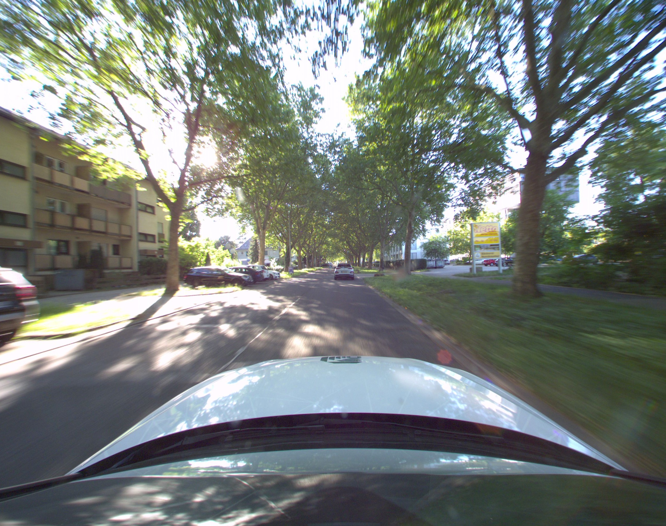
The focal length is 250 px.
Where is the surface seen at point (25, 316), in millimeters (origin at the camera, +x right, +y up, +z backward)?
(-6345, -1091, -5062)

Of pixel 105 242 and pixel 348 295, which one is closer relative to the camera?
pixel 348 295

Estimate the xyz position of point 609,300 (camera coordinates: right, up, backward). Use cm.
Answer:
(792, -113, -727)

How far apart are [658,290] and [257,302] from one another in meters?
15.1

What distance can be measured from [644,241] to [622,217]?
2.08 metres

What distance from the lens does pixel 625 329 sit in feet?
14.0

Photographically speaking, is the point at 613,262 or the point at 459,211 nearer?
the point at 613,262

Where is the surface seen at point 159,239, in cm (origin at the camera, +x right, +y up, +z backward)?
(-1909, 233, -2664)

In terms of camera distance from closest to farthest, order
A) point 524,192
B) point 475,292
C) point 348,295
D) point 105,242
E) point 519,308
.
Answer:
point 519,308
point 524,192
point 475,292
point 348,295
point 105,242

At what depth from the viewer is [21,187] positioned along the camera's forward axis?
1419 centimetres

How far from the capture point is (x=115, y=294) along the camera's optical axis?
519 inches

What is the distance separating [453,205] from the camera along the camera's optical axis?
78.4ft

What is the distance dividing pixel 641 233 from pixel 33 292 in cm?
2050

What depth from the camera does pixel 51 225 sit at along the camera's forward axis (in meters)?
15.9

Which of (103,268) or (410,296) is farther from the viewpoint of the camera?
(103,268)

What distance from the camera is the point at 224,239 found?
74309 millimetres

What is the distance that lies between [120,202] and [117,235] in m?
2.79

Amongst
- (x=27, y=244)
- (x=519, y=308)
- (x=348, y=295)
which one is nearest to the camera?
(x=519, y=308)

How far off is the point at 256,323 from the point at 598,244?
51.9ft

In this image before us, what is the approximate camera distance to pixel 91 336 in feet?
18.6

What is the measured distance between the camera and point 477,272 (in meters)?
23.5

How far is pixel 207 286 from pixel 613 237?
23.4 meters

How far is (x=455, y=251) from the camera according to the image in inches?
2366
